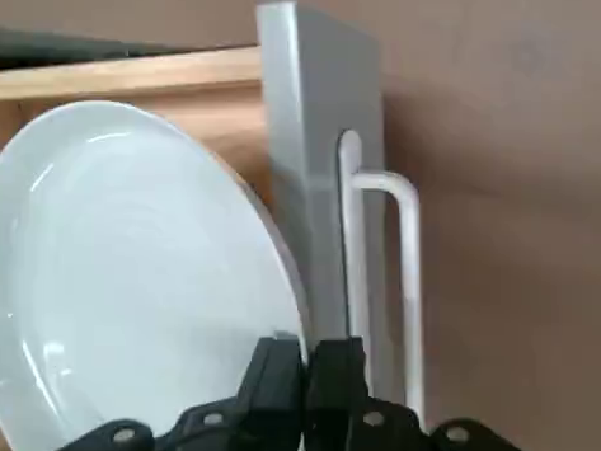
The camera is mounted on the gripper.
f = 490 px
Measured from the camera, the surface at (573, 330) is 45.5 cm away.
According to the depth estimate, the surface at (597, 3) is 38.2 cm from the camera.
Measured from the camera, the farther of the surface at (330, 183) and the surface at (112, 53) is the surface at (112, 53).
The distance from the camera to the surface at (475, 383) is 50.7 cm.
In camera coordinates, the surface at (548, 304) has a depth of 45.8 cm.
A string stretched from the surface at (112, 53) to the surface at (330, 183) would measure 28.6 cm.
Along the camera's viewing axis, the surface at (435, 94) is 45.1 cm out.
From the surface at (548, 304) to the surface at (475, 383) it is 11.6 cm.
